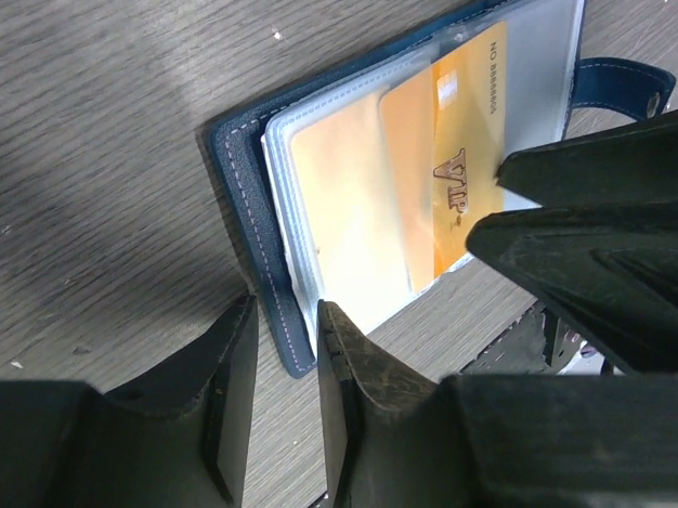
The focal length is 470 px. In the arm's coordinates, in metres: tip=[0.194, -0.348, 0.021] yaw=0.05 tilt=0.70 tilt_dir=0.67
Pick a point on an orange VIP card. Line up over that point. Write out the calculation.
Orange VIP card: pixel (469, 72)
Where the gripper would land: (279, 304)
Gap right in the image ≈ 0.067 m
Gap up in the image ≈ 0.067 m
Image right, in the arm's axes = (cos(yaw), sin(yaw)) = (cos(0.05), sin(0.05)) = (0.999, 0.050)
Image up, in the arm's axes = (-sin(yaw), cos(yaw)) = (-0.050, 0.999)
Move = gap right × image right + gap up × image up = 0.067 × (0.999, 0.050) + 0.067 × (-0.050, 0.999) = (0.064, 0.070) m
Goal = tip + move = (0.194, -0.348) + (0.064, 0.070) = (0.258, -0.278) m
Length of the move = √(0.064² + 0.070²) = 0.095 m
Lined up to begin with (within 0.02 m)? 0.095 ≥ 0.02, so no
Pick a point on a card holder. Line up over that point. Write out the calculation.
Card holder: pixel (558, 82)
Where the gripper would land: (279, 304)
Gap right in the image ≈ 0.124 m
Gap up in the image ≈ 0.060 m
Image right, in the arm's axes = (cos(yaw), sin(yaw)) = (cos(0.05), sin(0.05)) = (0.999, 0.050)
Image up, in the arm's axes = (-sin(yaw), cos(yaw)) = (-0.050, 0.999)
Move = gap right × image right + gap up × image up = 0.124 × (0.999, 0.050) + 0.060 × (-0.050, 0.999) = (0.121, 0.066) m
Goal = tip + move = (0.194, -0.348) + (0.121, 0.066) = (0.315, -0.282) m
Length of the move = √(0.121² + 0.066²) = 0.138 m
Lined up to begin with (within 0.02 m)? 0.138 ≥ 0.02, so no
